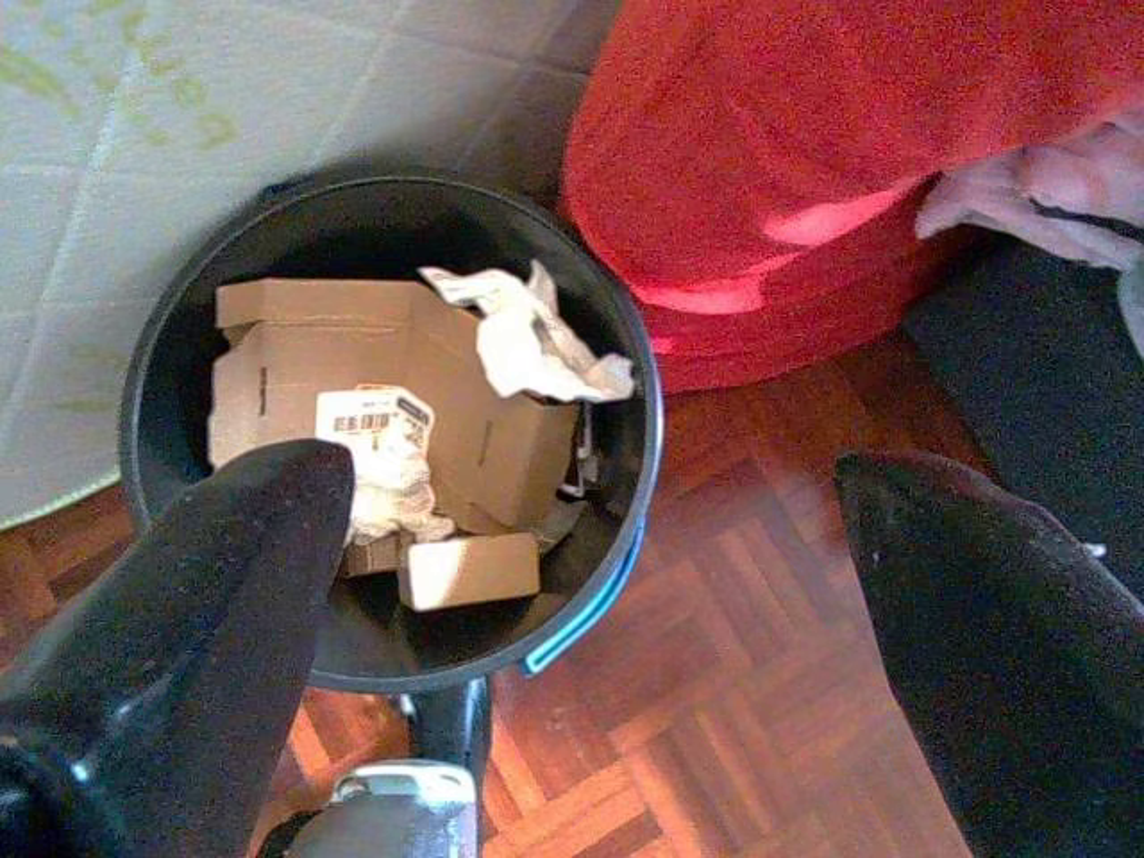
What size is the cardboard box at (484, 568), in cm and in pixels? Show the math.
Actual size ≈ 8.8 cm
Endpoints: (399, 580), (538, 562)
Size in the image = √((538 − 399)² + (580 − 562)²) = 140 px
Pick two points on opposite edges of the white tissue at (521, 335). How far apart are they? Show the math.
Actual size ≈ 6.0 cm
Endpoints: (485, 369), (556, 303)
Size in the image = √((556 − 485)² + (369 − 303)²) = 97 px
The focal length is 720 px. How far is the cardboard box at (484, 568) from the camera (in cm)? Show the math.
Depth = focal length × actual size / size in the image = 720 × 8.8 / 140 = 45.3 cm
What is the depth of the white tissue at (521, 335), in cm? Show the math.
Depth = focal length × actual size / size in the image = 720 × 6.0 / 97 = 44.5 cm
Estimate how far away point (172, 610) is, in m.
0.06
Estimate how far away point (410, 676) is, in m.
0.38
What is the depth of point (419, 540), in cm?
52.1
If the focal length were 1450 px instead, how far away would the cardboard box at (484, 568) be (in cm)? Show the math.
Depth = focal length × actual size / size in the image = 1450 × 8.8 / 140 = 91.1 cm
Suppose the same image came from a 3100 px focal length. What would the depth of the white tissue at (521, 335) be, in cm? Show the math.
Depth = focal length × actual size / size in the image = 3100 × 6.0 / 97 = 191.8 cm
